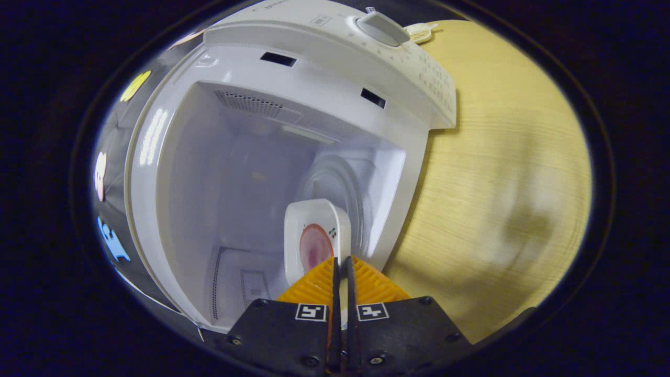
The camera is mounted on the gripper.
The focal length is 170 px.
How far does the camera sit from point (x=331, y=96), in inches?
3.5
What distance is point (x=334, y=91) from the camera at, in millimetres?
90
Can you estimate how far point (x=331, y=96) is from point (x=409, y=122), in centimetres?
7.5
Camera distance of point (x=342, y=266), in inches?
5.1
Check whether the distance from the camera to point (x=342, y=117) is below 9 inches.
Yes
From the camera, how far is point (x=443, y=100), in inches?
3.9
